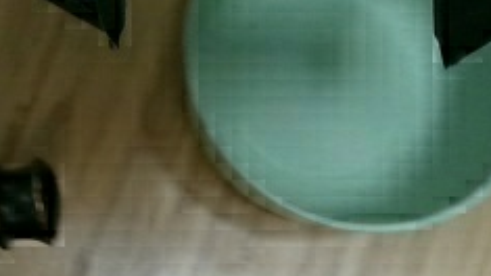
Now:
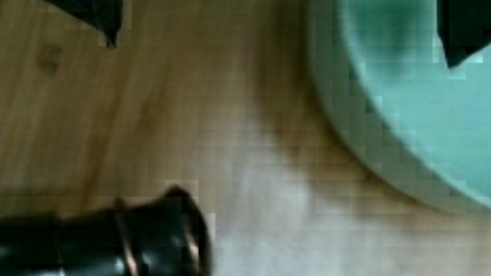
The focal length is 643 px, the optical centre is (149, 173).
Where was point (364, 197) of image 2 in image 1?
[222, 201]
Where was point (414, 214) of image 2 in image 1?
[260, 216]
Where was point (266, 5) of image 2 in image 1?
[164, 35]
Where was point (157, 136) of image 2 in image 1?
[63, 130]
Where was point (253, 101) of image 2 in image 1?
[144, 111]
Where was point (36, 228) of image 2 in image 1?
out of view
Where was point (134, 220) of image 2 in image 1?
[1, 179]
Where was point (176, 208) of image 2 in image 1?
[34, 173]
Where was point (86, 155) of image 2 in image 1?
[3, 139]
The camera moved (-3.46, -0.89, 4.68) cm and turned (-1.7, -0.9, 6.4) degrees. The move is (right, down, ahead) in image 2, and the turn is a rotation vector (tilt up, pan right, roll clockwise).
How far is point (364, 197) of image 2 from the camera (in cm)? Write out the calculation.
Match in image 1: (222, 201)
Lens distortion: small
Corrected for the turn = (222, 201) rotated by (1.7, 0.9, -6.4) degrees = (234, 173)
Disparity in x = 234 − 364 = -130 px
Pixels from centre = 234 − 149 = 85 px
Depth = (focal length × move right − pixels from centre × move ahead) ÷ disparity = (643 × (-3.46) − 85 × 4.68) ÷ (-130) = (-2224.78 − 397.8) ÷ (-130) = -2622.58 ÷ (-130) = 20.2 cm
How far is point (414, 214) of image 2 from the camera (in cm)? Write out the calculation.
Match in image 1: (260, 216)
Lens distortion: small
Corrected for the turn = (260, 216) rotated by (1.7, 0.9, -6.4) degrees = (273, 184)
Disparity in x = 273 − 414 = -141 px
Pixels from centre = 273 − 149 = 124 px
Depth = (focal length × move right − pixels from centre × move ahead) ÷ disparity = (643 × (-3.46) − 124 × 4.68) ÷ (-141) = (-2224.78 − 580.32) ÷ (-141) = -2805.1 ÷ (-141) = 19.9 cm
